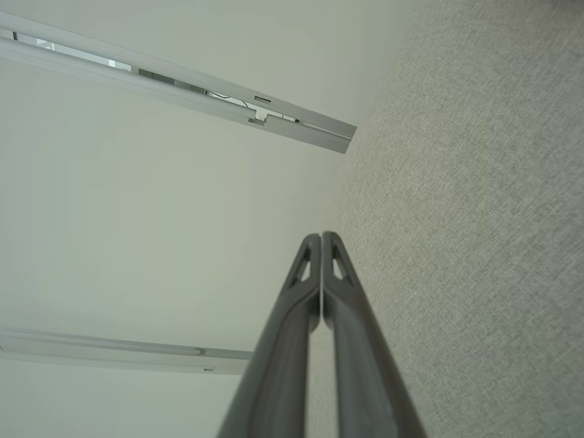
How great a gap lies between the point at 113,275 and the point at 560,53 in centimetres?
112.0

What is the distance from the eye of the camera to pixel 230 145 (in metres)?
0.730

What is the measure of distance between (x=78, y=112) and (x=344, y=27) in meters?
0.595

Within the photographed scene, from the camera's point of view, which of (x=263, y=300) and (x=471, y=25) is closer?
(x=471, y=25)

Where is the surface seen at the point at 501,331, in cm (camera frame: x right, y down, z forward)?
(10.5, 5.7, 14.2)

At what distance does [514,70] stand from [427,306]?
0.499ft

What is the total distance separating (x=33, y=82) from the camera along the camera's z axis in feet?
2.057

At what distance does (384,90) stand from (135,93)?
0.550 m

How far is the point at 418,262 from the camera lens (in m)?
0.208

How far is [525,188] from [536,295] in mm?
54

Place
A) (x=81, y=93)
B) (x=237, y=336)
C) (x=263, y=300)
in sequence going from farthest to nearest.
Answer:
(x=237, y=336) > (x=263, y=300) > (x=81, y=93)

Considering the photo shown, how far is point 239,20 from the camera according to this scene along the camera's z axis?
57.7 cm

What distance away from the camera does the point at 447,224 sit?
0.620 feet

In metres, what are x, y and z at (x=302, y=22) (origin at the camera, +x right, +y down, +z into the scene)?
(0.020, -0.384, 0.579)

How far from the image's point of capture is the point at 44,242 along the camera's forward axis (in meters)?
0.885

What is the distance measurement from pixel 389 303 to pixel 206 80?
60.5cm

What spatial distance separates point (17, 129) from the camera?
2.247 ft

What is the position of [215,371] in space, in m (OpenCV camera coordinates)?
(-0.286, 0.574, 1.144)

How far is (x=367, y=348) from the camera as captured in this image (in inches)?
2.41

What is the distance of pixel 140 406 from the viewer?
104.7 centimetres

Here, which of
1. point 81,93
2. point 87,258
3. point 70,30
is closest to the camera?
point 70,30

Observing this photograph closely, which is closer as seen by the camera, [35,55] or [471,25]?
[471,25]
